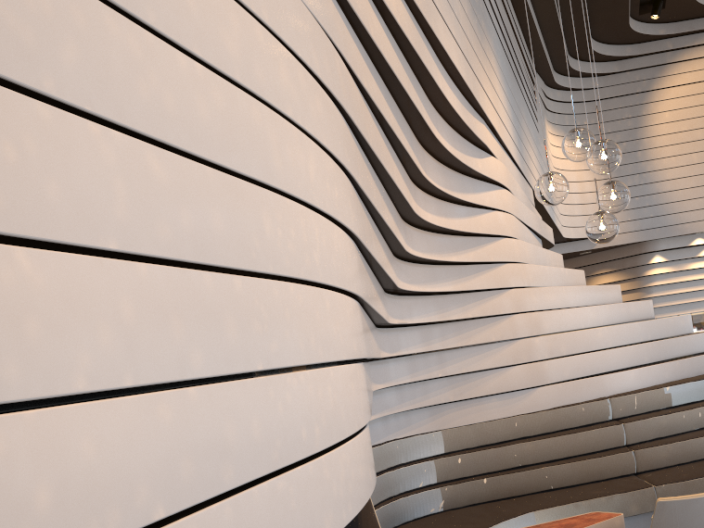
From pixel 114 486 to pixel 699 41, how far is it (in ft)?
46.8

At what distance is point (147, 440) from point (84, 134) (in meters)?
0.40

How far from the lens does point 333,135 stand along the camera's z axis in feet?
7.36

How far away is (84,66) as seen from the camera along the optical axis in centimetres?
110

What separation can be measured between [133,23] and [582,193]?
1289 centimetres

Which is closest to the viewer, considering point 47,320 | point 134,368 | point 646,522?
point 47,320

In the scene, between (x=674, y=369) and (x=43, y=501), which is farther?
(x=674, y=369)

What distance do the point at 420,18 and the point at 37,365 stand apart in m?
3.20

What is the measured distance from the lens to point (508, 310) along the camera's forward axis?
574 cm

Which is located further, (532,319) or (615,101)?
(615,101)

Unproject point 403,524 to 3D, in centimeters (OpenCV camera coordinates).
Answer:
(33, 165, 503)

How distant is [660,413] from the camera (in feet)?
19.9

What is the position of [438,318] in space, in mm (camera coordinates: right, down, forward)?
(552, 350, 5256)

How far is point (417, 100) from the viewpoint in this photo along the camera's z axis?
3.85m

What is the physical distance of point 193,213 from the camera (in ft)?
4.28

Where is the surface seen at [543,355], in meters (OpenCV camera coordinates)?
(1.38, 0.66, 5.91)

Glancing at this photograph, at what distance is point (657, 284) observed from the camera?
13775 millimetres

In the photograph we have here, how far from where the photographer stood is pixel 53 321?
0.92 meters

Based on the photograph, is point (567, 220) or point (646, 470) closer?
point (646, 470)

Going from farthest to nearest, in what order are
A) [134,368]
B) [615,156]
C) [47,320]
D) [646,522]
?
[646,522] → [615,156] → [134,368] → [47,320]

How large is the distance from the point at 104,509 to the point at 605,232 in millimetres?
3636

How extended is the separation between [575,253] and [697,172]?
2209mm

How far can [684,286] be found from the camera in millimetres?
13911
